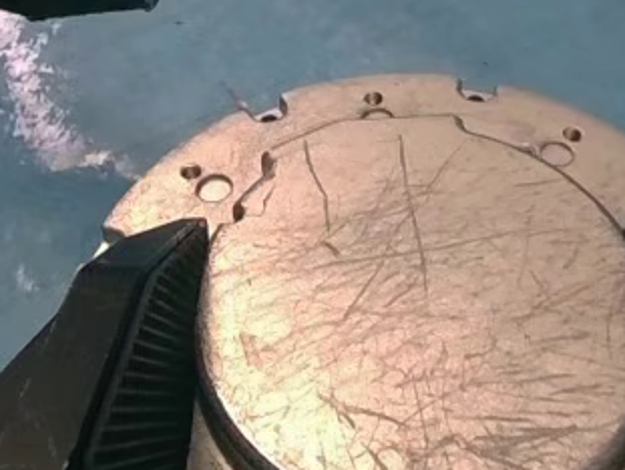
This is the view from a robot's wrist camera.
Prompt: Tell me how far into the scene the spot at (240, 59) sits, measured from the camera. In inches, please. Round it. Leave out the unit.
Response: 7

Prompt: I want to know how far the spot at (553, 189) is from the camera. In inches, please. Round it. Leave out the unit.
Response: 4

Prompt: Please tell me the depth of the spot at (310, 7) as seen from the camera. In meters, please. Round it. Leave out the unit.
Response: 0.20

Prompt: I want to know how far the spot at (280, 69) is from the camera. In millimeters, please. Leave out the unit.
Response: 186

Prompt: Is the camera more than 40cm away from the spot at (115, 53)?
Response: no

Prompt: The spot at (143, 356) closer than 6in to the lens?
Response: yes

